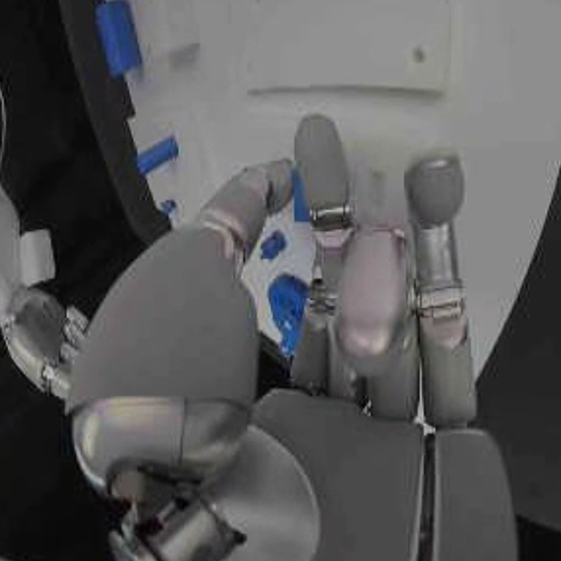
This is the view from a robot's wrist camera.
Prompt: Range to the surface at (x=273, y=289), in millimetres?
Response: 226 mm.

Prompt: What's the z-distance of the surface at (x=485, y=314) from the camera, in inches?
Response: 4.6 in.

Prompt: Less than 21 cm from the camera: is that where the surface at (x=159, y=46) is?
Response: Yep.

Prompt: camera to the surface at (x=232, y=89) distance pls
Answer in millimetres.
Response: 151 mm.

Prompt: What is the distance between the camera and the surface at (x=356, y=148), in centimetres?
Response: 11.6 cm.

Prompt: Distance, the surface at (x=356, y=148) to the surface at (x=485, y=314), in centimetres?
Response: 9.8 cm.

